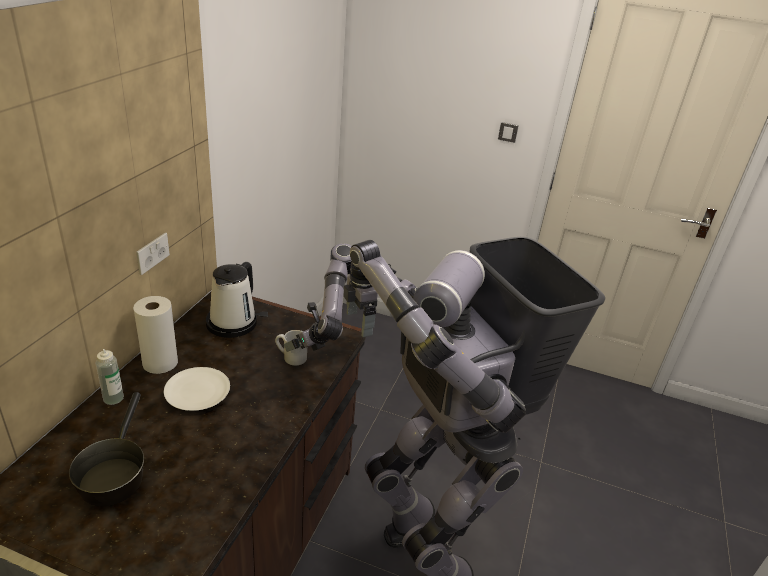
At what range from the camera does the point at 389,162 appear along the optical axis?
3289 millimetres

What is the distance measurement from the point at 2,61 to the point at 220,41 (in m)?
0.860

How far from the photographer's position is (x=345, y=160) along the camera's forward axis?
337.3cm

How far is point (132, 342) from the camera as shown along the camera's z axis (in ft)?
6.723

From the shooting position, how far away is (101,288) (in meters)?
1.838

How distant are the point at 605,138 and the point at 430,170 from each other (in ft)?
2.831

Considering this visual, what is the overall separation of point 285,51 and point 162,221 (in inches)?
37.23

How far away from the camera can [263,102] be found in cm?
246.3

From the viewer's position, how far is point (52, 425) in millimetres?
1793

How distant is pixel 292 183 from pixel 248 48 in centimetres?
75.5

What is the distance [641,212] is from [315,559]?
6.962ft

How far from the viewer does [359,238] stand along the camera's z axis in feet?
11.782

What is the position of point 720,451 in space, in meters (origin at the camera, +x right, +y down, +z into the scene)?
(1.656, 0.805, 3.068)

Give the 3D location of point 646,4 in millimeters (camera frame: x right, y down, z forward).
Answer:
(1071, -1157, 2544)

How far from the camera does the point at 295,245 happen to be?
313.1 centimetres

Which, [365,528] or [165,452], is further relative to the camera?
[365,528]

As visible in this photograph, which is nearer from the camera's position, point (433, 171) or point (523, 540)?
point (523, 540)

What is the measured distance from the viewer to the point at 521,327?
5.493ft

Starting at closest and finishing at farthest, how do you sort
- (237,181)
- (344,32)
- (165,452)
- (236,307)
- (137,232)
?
(165,452) → (137,232) → (236,307) → (237,181) → (344,32)

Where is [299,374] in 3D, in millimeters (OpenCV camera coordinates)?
(-282, 288, 2079)

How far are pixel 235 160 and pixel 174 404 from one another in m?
0.973

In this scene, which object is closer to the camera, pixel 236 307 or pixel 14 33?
pixel 14 33

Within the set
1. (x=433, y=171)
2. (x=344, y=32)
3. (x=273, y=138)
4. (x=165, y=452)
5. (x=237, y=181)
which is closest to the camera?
(x=165, y=452)
